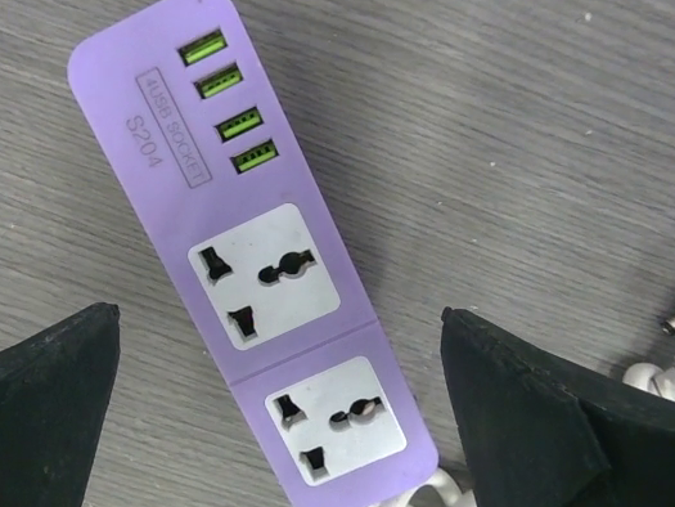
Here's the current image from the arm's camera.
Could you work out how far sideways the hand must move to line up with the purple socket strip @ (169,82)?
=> From here, 2.9 cm left.
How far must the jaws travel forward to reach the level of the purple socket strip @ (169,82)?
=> It's 4.6 cm.
